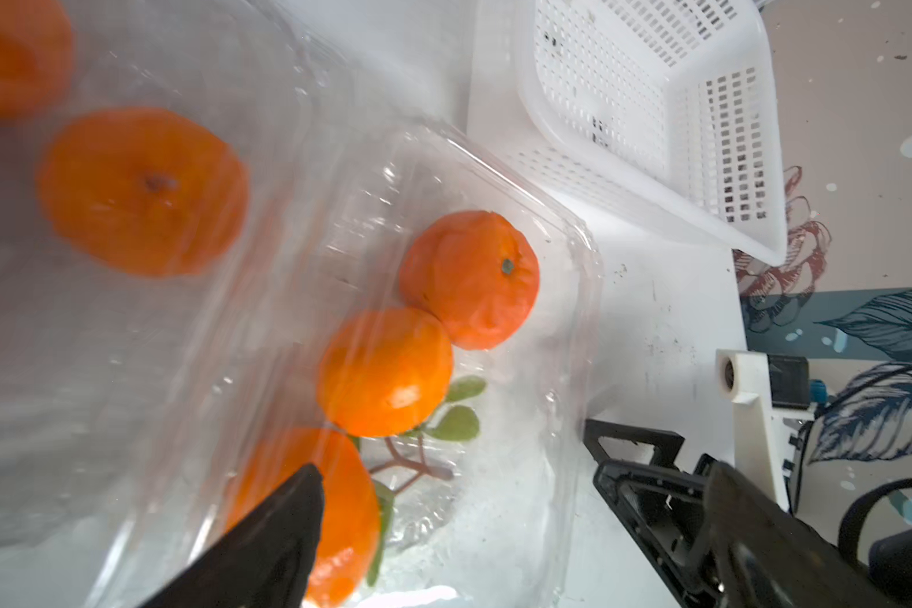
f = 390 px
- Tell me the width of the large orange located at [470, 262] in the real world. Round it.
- 7 centimeters
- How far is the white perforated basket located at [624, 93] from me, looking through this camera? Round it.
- 42 centimeters
